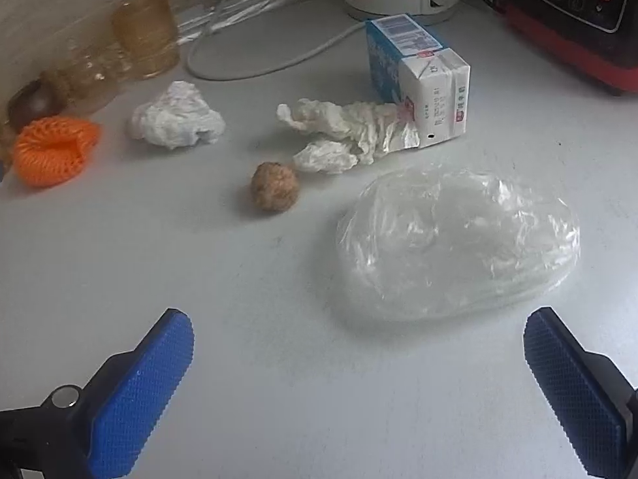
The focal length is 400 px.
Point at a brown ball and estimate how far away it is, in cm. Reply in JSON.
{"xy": [274, 186], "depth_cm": 26.3}
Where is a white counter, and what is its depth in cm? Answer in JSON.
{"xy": [359, 422], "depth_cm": 18.3}
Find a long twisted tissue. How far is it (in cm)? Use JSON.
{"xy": [352, 129], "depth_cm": 28.8}
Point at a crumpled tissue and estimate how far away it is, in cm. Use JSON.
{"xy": [177, 122], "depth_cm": 31.1}
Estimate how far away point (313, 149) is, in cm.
27.6
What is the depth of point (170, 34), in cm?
41.0
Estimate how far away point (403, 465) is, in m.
0.166
